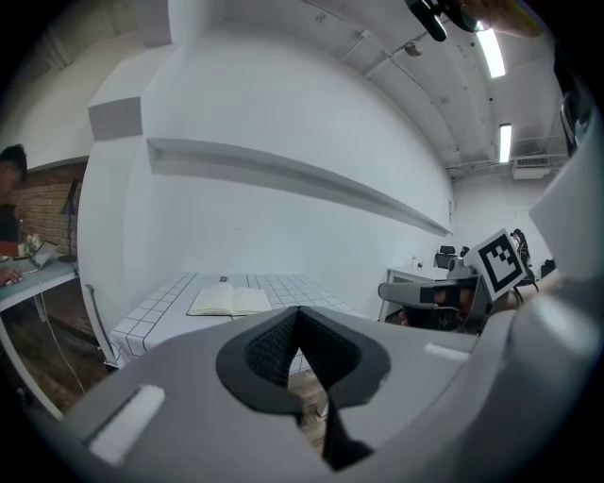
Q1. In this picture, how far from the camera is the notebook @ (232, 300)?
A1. 0.495 m

